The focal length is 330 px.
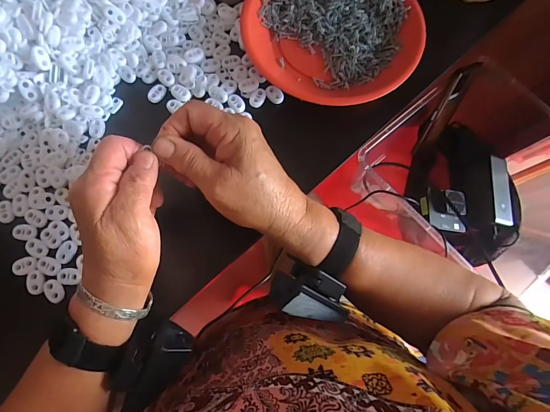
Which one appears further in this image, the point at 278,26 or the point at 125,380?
the point at 278,26

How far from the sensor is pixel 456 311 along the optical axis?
0.275m

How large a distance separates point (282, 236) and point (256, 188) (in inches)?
1.83

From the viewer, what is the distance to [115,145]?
217mm

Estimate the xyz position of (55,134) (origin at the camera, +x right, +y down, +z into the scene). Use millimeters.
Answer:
(-225, -73, 311)

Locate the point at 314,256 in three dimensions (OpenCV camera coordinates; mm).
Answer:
(30, 40, 261)

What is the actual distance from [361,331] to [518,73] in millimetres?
541

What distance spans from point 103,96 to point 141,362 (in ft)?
0.876

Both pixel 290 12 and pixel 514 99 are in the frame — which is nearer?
pixel 290 12

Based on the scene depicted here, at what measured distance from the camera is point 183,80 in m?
0.346

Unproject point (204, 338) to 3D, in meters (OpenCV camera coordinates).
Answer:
(-0.087, 0.161, 0.389)

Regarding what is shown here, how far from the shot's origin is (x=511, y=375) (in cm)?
20.9

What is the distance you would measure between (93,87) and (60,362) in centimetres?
26.7

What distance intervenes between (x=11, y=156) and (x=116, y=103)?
0.390 ft

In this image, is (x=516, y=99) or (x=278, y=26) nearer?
(x=278, y=26)

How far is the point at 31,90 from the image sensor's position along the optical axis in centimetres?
31.1

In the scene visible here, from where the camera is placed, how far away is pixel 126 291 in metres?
0.214

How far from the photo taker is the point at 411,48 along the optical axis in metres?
0.362

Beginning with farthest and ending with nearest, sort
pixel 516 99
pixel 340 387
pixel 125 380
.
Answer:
pixel 516 99 > pixel 125 380 > pixel 340 387

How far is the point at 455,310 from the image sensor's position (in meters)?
0.276

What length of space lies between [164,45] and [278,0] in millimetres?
140

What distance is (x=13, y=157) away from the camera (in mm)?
308

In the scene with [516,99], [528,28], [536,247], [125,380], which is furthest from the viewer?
[536,247]
